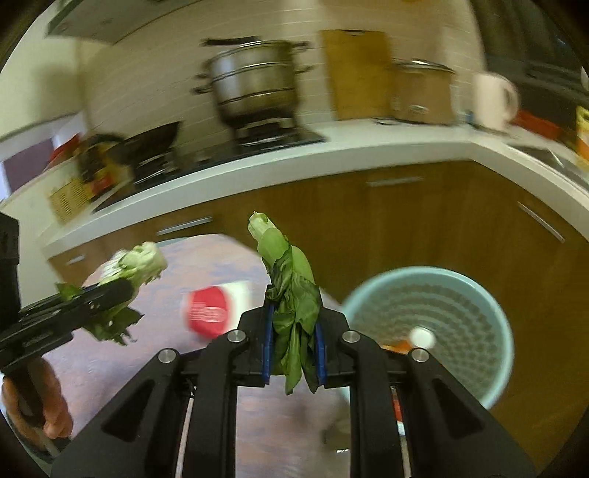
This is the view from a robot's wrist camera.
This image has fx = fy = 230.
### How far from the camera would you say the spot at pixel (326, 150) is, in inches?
16.5 in

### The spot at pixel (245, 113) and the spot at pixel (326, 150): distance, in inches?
11.8 in

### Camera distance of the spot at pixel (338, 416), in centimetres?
15.7 cm

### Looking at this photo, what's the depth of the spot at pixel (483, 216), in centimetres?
44.7 cm

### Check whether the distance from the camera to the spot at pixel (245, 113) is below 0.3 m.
No

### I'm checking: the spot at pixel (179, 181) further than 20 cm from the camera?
Yes

